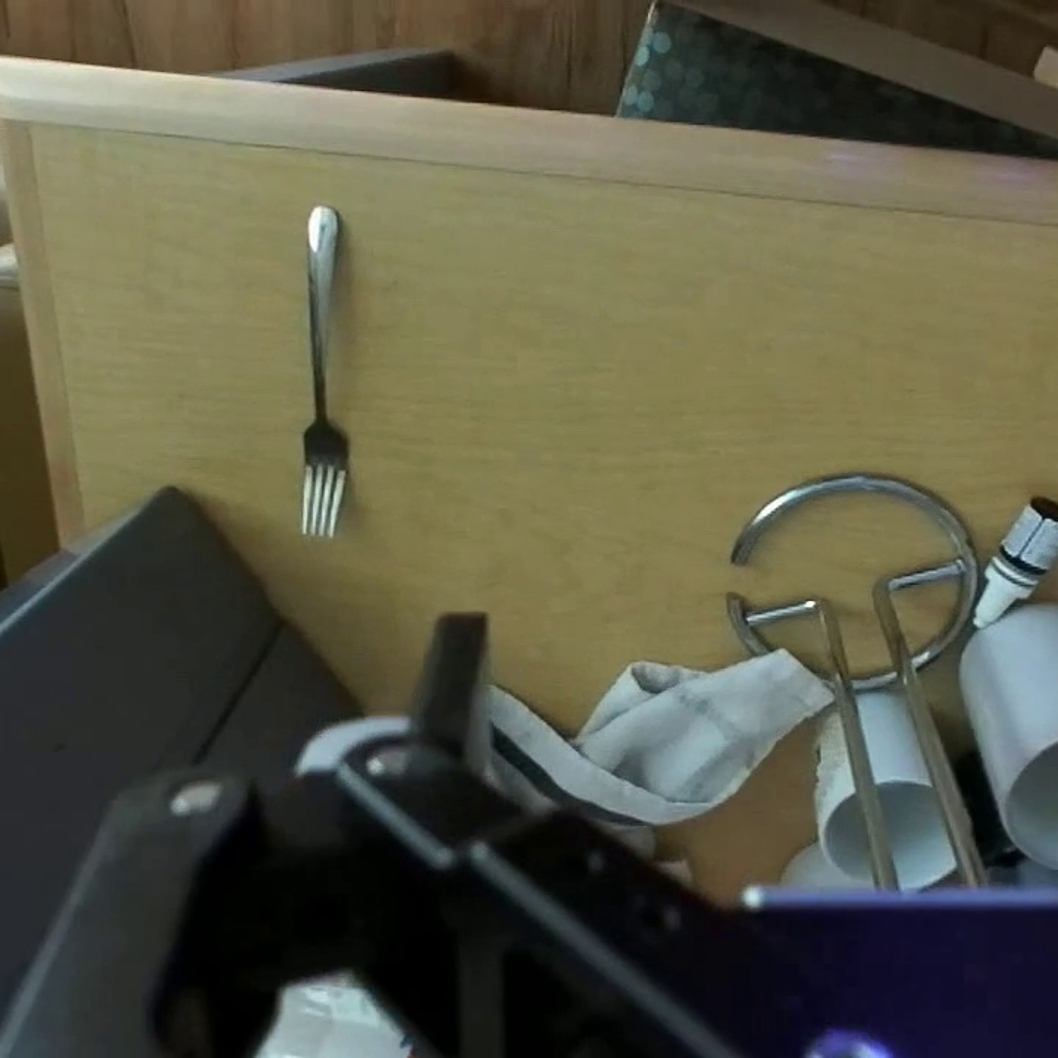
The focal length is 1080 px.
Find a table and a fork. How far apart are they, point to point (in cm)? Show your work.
Table: pixel (578, 324), depth ~ 54.7 cm
Fork: pixel (321, 340), depth ~ 55.9 cm
Offset across the image ~ 13.3 cm
Depth offset = 55.9 - 54.7 = 1.2 cm
Distance = sqrt(offset across the image**2 + depth offset**2) = sqrt(13.3**2 + 1.2**2) = 13.4 cm
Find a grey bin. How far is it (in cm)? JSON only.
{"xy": [22, 766], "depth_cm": 44.9}
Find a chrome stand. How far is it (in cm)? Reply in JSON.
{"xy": [911, 678], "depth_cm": 60.5}
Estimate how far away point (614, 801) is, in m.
0.626
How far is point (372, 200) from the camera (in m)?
0.526
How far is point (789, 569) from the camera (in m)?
0.602
